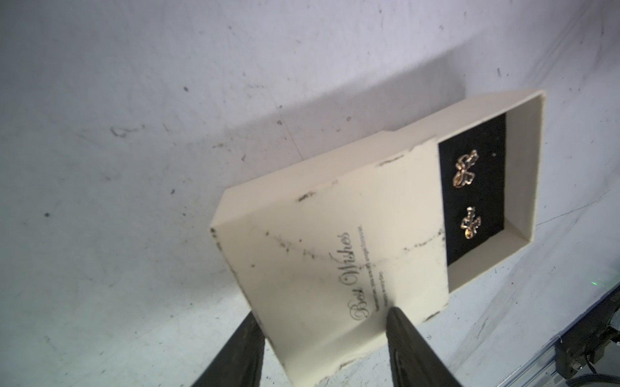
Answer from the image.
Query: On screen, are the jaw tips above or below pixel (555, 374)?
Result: The jaw tips appear above pixel (555, 374) in the photo.
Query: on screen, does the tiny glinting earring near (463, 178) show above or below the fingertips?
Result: In the picture, the tiny glinting earring near (463, 178) is above the fingertips.
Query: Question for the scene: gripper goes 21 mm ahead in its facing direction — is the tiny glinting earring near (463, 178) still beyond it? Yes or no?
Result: yes
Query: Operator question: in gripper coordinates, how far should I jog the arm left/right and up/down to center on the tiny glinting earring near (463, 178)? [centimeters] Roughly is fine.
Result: Go 7 cm right and 5 cm up.
